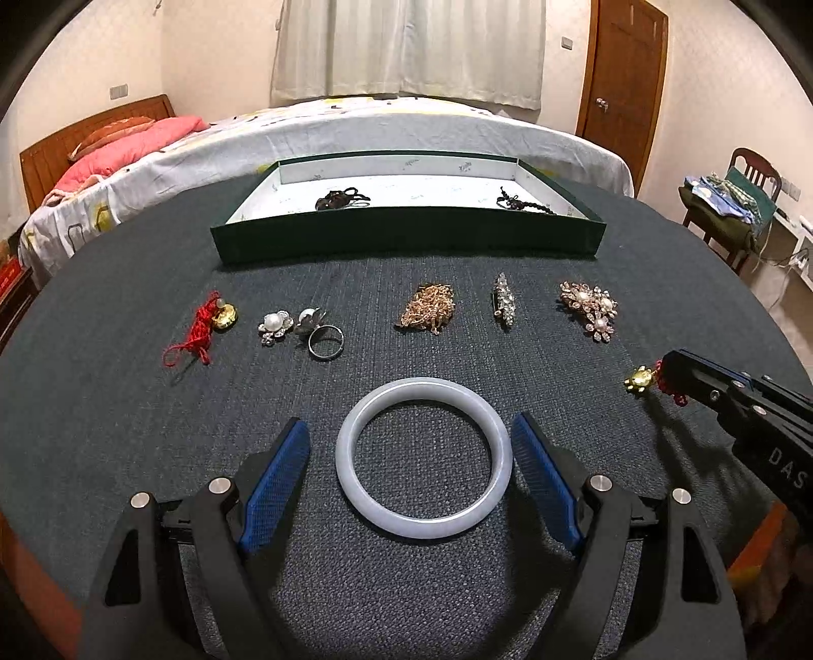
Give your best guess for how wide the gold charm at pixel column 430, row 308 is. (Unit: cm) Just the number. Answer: 3
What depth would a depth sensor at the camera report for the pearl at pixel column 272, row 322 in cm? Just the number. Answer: 16
